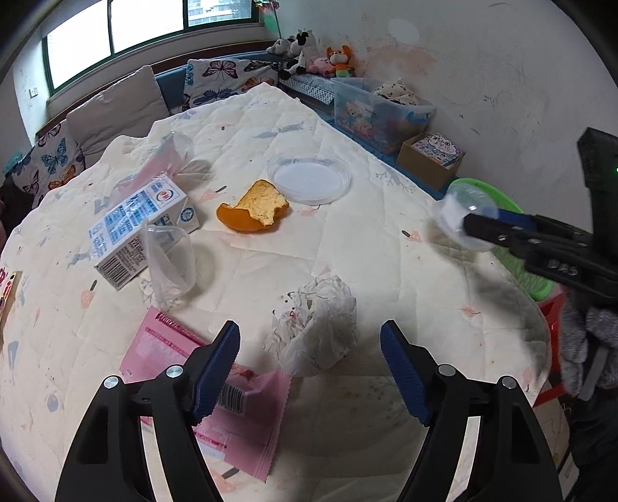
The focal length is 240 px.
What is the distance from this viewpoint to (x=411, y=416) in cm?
12.9

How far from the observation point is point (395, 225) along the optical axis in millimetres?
230

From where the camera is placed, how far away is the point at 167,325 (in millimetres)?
140

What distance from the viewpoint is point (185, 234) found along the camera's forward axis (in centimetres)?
16.7

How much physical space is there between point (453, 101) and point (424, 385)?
112.9 cm

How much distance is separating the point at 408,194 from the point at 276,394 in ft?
0.84

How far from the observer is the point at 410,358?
8.2 centimetres

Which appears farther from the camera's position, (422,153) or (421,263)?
(422,153)

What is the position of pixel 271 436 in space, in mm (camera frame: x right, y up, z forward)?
(-22, -103, 113)

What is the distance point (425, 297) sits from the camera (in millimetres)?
185

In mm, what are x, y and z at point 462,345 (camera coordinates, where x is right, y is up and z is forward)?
(129, -69, 160)

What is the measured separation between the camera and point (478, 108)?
0.62 meters

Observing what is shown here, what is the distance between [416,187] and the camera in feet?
0.89

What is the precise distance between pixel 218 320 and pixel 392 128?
94.4cm

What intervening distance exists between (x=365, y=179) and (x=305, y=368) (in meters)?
0.23

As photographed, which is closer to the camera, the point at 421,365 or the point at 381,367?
the point at 421,365

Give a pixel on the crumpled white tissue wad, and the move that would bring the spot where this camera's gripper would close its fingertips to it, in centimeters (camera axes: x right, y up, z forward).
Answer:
(315, 328), offset (0.4, 0.0, -0.9)

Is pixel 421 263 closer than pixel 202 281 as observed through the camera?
No
